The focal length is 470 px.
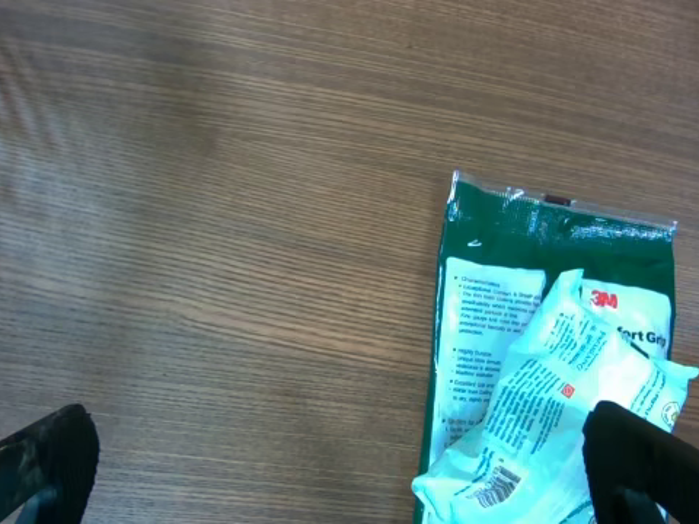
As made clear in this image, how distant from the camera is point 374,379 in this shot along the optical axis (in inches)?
9.14

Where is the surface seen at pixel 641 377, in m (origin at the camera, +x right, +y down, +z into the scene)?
(0.126, 0.050, 0.203)

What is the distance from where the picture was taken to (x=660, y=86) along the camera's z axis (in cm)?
28.1

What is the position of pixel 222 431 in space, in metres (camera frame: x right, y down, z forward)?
(-0.059, 0.079, 0.219)

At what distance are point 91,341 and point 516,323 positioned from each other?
20.3 cm

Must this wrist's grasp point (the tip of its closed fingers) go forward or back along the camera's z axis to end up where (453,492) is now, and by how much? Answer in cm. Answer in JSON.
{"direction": "forward", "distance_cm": 9.7}

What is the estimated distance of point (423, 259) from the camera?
9.61 inches

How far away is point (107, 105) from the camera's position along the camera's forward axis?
0.760 feet

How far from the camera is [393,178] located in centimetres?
24.8

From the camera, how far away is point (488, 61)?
26.7cm

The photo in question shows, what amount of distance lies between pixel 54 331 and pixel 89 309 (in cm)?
1.8

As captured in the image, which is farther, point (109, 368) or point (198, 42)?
point (198, 42)

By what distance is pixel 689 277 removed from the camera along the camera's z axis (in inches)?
10.47

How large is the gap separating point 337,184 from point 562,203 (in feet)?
0.405

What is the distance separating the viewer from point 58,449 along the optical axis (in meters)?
0.082

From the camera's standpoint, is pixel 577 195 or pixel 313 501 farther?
pixel 577 195

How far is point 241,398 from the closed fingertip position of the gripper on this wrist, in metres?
0.139

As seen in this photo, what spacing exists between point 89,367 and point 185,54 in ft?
0.530

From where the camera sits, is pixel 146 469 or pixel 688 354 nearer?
pixel 146 469

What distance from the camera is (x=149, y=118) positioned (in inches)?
9.21

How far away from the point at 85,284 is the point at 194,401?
7.5 cm

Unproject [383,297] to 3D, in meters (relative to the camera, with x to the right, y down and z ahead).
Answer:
(0.017, 0.018, 0.238)

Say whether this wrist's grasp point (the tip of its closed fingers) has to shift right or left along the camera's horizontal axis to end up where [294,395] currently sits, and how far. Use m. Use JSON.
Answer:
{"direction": "left", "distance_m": 0.024}

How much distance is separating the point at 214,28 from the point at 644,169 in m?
0.251

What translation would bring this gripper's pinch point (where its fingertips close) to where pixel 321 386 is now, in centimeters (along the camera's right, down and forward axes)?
(-1.2, 2.6, 13.3)
